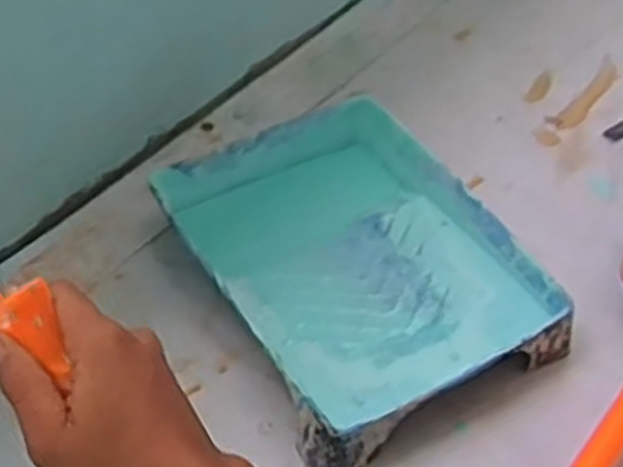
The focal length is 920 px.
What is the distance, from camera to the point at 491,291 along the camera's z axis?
849mm

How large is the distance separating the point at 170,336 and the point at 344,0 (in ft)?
1.650

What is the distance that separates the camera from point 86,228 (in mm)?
912

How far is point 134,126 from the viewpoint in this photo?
950 mm

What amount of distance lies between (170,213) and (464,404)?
32.5cm

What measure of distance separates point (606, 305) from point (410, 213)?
210 mm

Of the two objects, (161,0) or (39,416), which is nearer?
(39,416)

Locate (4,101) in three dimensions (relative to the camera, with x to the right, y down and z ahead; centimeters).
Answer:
(-26.5, -11.5, 80.2)

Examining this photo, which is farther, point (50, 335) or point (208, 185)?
point (208, 185)

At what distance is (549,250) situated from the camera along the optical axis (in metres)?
0.950

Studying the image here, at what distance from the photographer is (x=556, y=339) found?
81.9 centimetres

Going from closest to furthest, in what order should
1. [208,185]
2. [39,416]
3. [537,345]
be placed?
[39,416]
[537,345]
[208,185]

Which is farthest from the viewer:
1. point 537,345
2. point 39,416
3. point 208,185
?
point 208,185

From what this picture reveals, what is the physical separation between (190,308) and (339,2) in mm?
457

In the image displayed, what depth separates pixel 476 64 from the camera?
114.6cm

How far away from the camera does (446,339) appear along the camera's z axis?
81.5 centimetres

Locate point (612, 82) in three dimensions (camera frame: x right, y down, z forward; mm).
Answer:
(364, -183, 1104)

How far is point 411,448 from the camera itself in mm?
778

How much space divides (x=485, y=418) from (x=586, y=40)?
61.3cm

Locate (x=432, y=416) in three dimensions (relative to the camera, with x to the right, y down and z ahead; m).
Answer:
(0.106, 0.161, 0.807)

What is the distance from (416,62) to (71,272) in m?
0.506

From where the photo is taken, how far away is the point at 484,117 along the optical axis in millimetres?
1064

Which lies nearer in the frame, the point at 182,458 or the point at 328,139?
the point at 182,458
